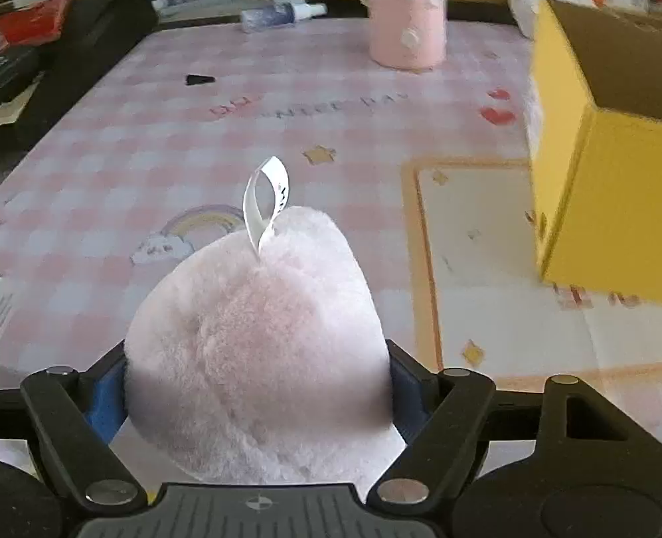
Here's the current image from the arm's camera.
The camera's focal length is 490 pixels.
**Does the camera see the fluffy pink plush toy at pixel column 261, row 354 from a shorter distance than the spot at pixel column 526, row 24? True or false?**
True

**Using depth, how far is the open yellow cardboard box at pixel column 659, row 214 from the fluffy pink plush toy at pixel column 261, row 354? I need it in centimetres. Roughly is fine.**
23

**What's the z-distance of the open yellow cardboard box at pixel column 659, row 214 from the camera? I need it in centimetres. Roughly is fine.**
22

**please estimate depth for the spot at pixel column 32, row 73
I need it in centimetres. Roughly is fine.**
51

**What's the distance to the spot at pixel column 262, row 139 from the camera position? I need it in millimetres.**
411

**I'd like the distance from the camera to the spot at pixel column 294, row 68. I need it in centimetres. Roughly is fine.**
52

